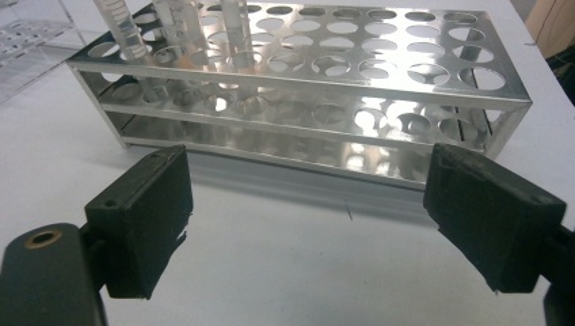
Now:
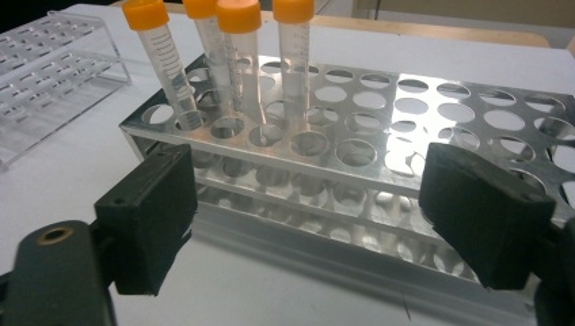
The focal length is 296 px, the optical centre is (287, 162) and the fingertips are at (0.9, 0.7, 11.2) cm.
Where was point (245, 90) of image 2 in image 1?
[189, 26]
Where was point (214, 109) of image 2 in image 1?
[160, 41]
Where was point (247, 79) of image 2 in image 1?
[189, 17]
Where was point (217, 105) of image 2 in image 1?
[163, 38]
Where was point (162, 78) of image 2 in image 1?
[108, 20]
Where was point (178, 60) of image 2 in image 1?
[124, 6]
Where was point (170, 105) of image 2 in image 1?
[116, 42]
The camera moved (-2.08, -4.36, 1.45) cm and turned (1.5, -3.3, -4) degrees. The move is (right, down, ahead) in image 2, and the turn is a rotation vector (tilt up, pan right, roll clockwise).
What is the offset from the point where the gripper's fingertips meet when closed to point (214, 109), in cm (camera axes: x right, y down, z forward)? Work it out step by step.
Same point in image 1: (160, 41)
Lens distortion: small
Corrected for the turn = (160, 41) rotated by (-1.5, 3.3, 4) degrees = (189, 45)
Parallax in y = 45 − 109 = -64 px
Pixels from centre = 45 − 162 = -117 px
Depth = (focal length × move down − pixels from centre × move ahead) ÷ parallax = (296 × (-4.36) − (-117) × 1.45) ÷ (-64) = (-1290.56 − (-169.65)) ÷ (-64) = -1120.91 ÷ (-64) = 17.5 cm
Right of the camera = (x − centre x) × depth ÷ focal length = (214 − 287) × 17.5 ÷ 296 = -4.3 cm
Down from the camera = (y − centre y) × depth ÷ focal length = (109 − 162) × 17.5 ÷ 296 = -3.1 cm
From the fingertips = (right, down, depth) − fingertips = (-4.3, -3.1, 17.5) − (0.9, 0.7, 11.2) = (-5.2, -3.8, 6.3) cm
Between the fingers? no
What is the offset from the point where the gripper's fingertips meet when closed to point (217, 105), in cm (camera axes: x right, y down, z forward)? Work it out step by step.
Same point in image 1: (163, 38)
Lens distortion: small
Corrected for the turn = (163, 38) rotated by (-1.5, 3.3, 4) degrees = (192, 42)
Parallax in y = 42 − 105 = -63 px
Pixels from centre = 42 − 162 = -120 px
Depth = (focal length × move down − pixels from centre × move ahead) ÷ parallax = (296 × (-4.36) − (-120) × 1.45) ÷ (-63) = (-1290.56 − (-174)) ÷ (-63) = -1116.56 ÷ (-63) = 17.7 cm
Right of the camera = (x − centre x) × depth ÷ focal length = (217 − 287) × 17.7 ÷ 296 = -4.2 cm
Down from the camera = (y − centre y) × depth ÷ focal length = (105 − 162) × 17.7 ÷ 296 = -3.4 cm
From the fingertips = (right, down, depth) − fingertips = (-4.2, -3.4, 17.7) − (0.9, 0.7, 11.2) = (-5.1, -4.1, 6.5) cm
Between the fingers? no
